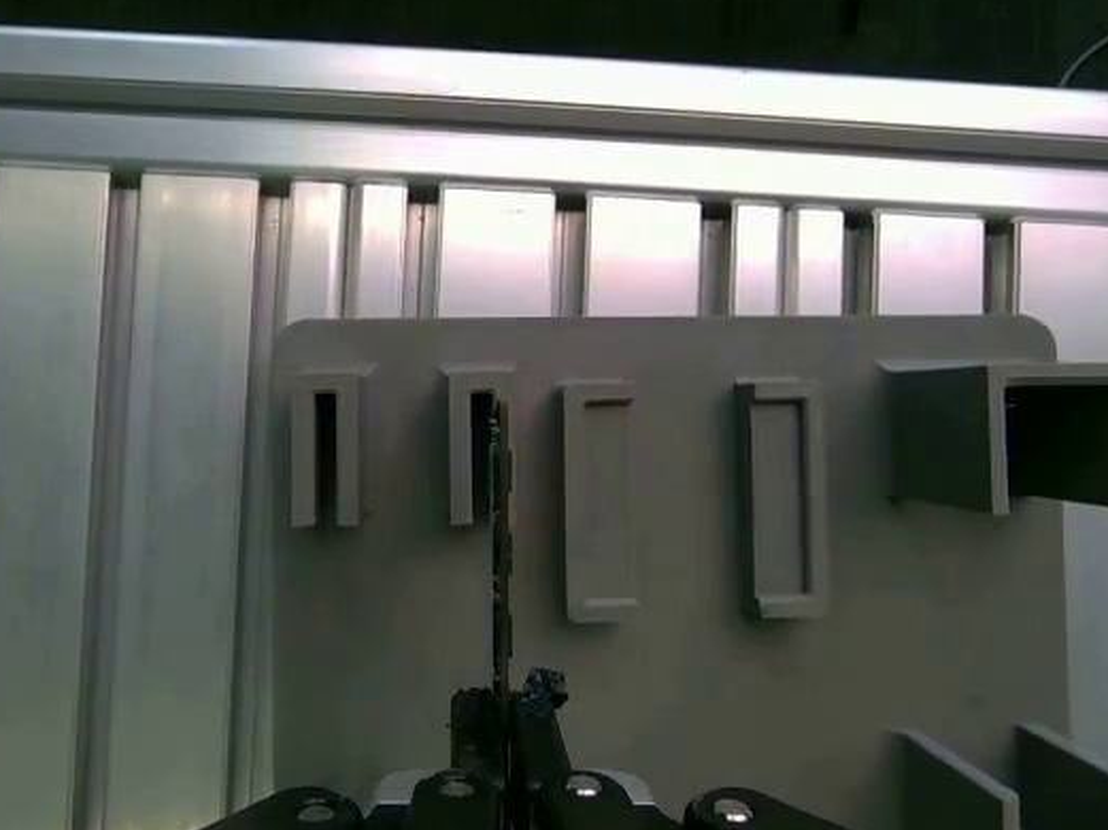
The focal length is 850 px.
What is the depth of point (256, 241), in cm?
22.4
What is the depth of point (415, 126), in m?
0.226
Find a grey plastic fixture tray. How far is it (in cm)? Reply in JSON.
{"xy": [792, 571], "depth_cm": 20.8}
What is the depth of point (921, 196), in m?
0.229
